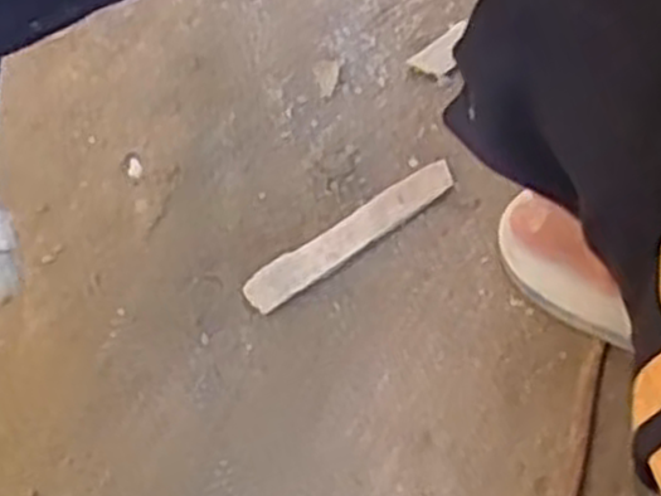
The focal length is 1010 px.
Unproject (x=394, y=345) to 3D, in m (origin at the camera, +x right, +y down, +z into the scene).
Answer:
(0.037, 0.057, 0.585)

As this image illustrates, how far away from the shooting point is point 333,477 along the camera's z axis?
0.564 m

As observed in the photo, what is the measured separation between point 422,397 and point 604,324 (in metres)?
0.110

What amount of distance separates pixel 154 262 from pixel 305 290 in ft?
0.310

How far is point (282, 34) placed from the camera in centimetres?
63.9

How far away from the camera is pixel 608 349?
1.882 ft

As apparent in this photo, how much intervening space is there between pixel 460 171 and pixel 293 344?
14.8 centimetres

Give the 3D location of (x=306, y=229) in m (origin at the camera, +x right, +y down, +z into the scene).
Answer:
(-0.014, -0.011, 0.605)

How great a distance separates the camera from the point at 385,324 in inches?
23.16

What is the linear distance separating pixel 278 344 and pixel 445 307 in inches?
3.92

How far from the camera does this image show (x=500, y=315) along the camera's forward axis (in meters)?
0.590

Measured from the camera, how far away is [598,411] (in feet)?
1.870

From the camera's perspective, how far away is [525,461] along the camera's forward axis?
1.847 ft

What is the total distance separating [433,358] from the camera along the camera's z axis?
1.914ft

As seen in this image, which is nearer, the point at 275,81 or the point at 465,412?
the point at 465,412

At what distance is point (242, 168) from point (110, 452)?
0.610 ft

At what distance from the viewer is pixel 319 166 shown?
2.028 ft

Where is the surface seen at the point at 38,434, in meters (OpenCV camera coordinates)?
(-0.165, 0.105, 0.572)

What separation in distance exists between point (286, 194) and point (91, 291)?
0.427 ft

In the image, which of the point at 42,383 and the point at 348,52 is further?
the point at 348,52
